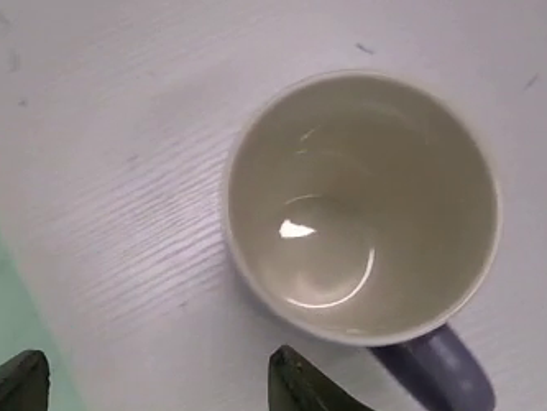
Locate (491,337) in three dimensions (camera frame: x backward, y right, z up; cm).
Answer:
(-29.5, 9.5, -5.8)

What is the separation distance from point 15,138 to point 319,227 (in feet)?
0.484

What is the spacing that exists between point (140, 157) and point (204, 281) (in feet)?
0.215

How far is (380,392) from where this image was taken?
0.930 feet

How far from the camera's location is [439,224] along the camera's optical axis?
0.688 ft

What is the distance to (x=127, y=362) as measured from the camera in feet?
0.905

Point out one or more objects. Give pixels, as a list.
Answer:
- purple mug [360, 206]

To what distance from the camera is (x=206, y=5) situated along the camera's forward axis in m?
0.323

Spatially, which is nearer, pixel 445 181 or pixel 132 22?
pixel 445 181

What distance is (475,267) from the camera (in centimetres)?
19.4

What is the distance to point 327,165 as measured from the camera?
24.7 centimetres

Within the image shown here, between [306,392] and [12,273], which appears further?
[12,273]

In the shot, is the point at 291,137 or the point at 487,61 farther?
the point at 487,61

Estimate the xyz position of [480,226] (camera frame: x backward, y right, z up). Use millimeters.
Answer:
(-199, 59, -7)

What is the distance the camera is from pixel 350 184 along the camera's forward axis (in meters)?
0.260

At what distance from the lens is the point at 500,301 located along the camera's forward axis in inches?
11.77

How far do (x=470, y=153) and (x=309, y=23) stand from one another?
0.146 meters

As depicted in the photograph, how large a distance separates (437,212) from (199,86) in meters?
0.145
